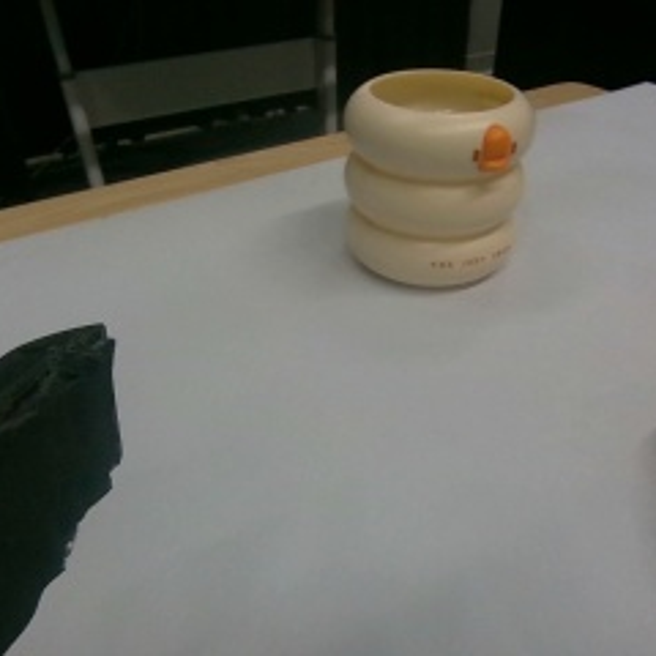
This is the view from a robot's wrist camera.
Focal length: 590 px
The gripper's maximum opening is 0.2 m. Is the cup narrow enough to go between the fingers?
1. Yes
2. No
1
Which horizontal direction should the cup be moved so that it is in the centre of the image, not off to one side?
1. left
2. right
1
